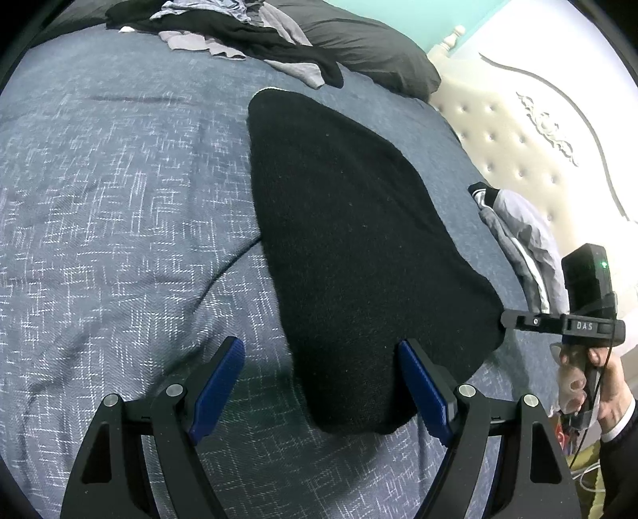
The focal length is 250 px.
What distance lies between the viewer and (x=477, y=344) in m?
0.156

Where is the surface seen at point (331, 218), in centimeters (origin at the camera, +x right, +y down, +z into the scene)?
(0.7, -3.2, 14.9)

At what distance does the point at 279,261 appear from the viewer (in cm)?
14.4

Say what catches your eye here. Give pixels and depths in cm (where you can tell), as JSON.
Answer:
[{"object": "black knit garment", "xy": [351, 239], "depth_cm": 14.5}, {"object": "folded grey garment", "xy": [516, 232], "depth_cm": 41.7}, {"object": "blue-grey bedspread", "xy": [119, 199], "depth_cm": 11.5}, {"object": "tufted cream headboard", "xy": [518, 132]}, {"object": "dark pillow", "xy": [367, 52]}]

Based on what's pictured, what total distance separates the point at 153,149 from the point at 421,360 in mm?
225

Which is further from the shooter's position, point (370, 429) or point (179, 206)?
point (179, 206)

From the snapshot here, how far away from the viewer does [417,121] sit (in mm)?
677

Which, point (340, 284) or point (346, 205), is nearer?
point (340, 284)

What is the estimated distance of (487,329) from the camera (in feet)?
0.557

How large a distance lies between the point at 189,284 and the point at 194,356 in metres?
0.041

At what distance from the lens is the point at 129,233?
0.114 meters

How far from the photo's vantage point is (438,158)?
21.75 inches

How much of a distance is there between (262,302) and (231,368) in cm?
6.0

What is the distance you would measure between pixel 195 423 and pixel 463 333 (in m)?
0.172

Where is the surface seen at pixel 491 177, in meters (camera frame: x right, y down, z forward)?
(0.669, -0.363, 0.735)

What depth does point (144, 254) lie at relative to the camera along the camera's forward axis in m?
0.116

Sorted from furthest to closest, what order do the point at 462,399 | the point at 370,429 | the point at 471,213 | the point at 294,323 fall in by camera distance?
the point at 471,213 > the point at 294,323 > the point at 370,429 > the point at 462,399

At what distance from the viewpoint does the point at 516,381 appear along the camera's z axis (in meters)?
0.243
